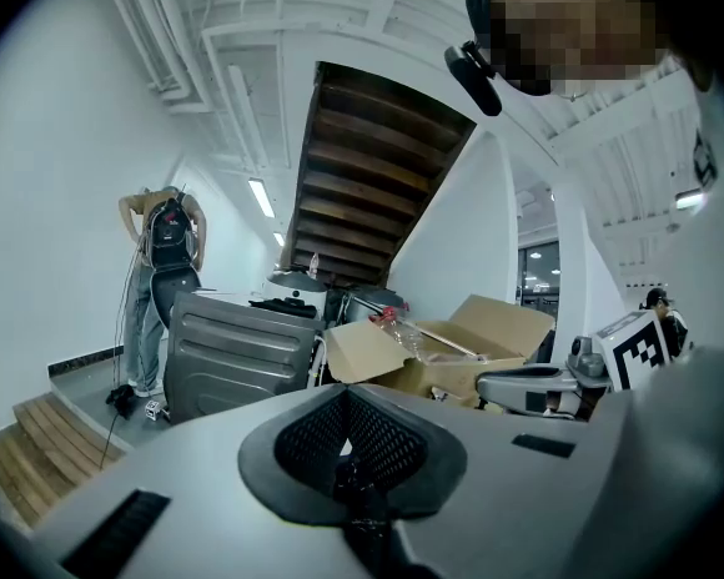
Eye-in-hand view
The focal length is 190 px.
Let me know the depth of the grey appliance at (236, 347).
Estimated at 0.522 metres.
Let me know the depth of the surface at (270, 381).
Estimated at 0.544 metres.
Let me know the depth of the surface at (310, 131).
Estimated at 1.215 metres.
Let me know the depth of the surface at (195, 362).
Estimated at 0.477 metres.
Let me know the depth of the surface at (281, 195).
Estimated at 3.077 metres.
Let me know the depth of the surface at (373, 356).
Estimated at 0.590 metres.
